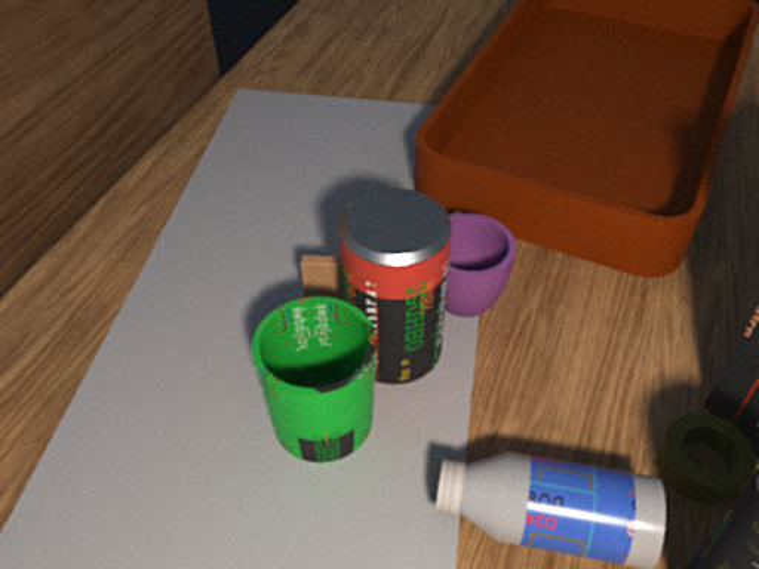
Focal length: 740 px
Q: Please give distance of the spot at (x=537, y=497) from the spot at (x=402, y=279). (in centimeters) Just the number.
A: 14
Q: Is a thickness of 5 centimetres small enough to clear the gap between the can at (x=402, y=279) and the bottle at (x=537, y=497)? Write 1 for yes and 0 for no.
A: 1
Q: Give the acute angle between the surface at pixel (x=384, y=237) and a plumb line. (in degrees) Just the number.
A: 90
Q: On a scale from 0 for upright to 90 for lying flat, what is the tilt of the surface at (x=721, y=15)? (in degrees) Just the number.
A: 0
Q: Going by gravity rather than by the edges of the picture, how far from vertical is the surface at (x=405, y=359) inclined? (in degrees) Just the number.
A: 0
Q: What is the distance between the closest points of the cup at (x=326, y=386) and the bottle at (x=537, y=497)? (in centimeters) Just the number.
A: 5
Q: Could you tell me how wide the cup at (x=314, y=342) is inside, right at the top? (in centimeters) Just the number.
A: 6
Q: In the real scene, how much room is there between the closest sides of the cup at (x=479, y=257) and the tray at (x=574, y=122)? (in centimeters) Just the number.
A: 5
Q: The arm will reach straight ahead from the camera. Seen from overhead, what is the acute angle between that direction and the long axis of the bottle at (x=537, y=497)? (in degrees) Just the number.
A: 78
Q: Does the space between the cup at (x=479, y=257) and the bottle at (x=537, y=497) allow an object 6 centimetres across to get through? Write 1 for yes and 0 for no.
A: 1
